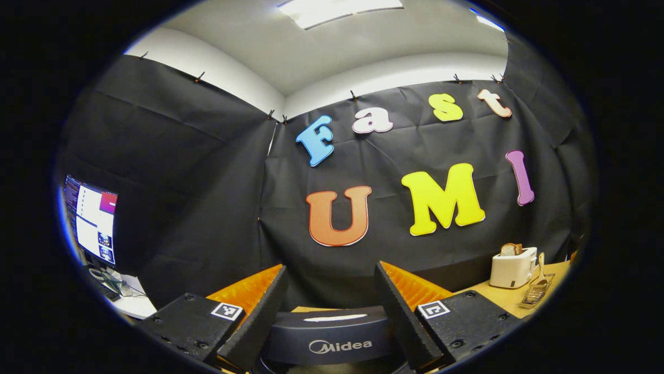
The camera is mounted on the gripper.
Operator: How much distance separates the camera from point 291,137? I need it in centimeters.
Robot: approximately 114 centimetres
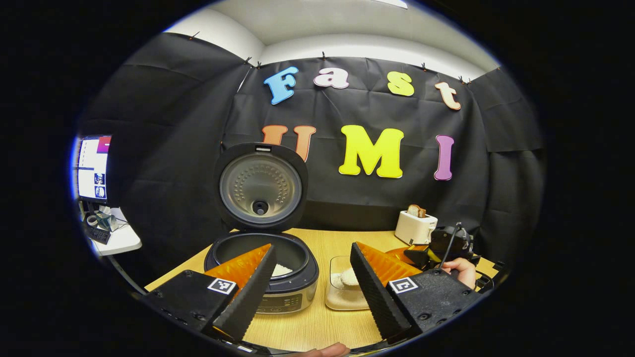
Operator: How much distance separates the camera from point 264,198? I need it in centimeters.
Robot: approximately 36 centimetres
